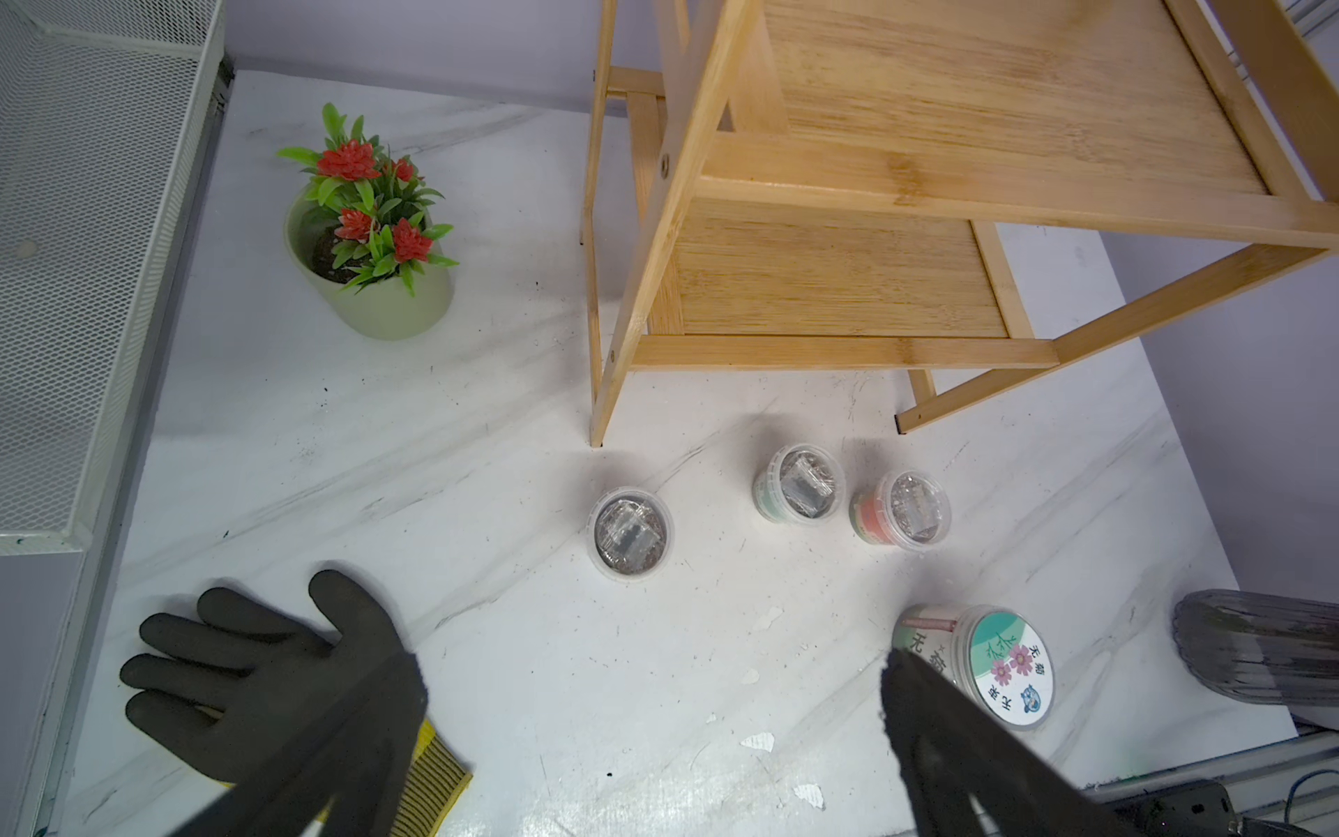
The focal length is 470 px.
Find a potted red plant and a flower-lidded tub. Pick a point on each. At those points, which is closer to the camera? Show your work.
Potted red plant: at (360, 231), depth ≈ 33.4 cm
Flower-lidded tub: at (978, 643), depth ≈ 37.3 cm
Compare the depths: 33.4 < 37.3
Answer: potted red plant
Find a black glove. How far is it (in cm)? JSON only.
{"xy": [253, 667], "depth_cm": 32.5}
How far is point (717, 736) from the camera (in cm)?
39.3
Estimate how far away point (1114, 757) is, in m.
0.462
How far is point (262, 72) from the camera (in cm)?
48.9
